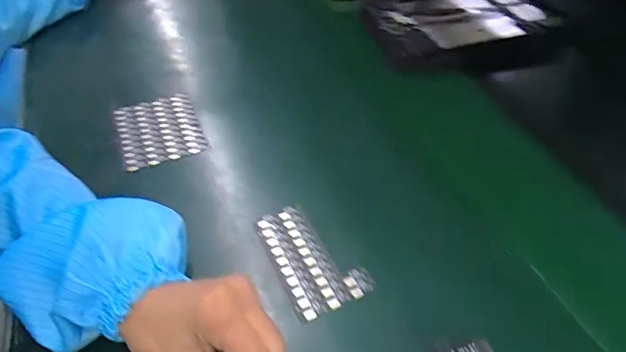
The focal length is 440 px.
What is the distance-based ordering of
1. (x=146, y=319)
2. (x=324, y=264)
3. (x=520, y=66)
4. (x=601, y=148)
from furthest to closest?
(x=601, y=148) → (x=520, y=66) → (x=324, y=264) → (x=146, y=319)

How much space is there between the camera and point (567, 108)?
2.363ft

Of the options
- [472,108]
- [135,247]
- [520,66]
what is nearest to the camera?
[135,247]

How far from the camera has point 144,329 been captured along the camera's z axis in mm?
261

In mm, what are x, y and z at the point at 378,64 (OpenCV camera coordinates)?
(111, -189, 742)

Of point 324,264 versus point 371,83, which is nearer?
point 324,264

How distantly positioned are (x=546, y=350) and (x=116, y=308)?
0.999 ft

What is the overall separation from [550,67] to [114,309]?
0.594m

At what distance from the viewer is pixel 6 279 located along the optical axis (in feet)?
0.956

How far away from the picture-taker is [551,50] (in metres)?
0.568

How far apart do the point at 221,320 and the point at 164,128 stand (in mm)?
278

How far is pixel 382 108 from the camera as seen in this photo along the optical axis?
0.845m

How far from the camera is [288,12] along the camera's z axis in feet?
2.774

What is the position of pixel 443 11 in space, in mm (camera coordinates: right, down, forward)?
(180, -228, 609)

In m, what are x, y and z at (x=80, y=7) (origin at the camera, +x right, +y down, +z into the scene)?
(-0.336, -0.244, 0.635)

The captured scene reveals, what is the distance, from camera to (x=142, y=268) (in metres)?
0.290

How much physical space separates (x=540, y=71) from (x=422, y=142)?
29.8cm

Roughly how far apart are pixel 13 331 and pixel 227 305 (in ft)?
0.584

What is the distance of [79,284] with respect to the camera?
0.884ft

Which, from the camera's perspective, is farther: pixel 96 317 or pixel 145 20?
pixel 145 20

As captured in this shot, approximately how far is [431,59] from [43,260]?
0.479m

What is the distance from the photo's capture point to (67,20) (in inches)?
24.57
